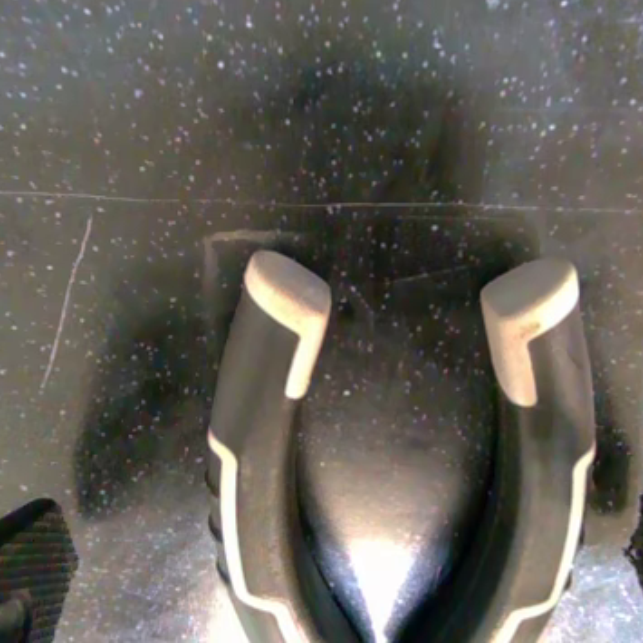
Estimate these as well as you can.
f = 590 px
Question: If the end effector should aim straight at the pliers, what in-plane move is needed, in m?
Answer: 0.024 to the right, then 0.004 down

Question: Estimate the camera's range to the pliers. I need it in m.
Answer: 0.090

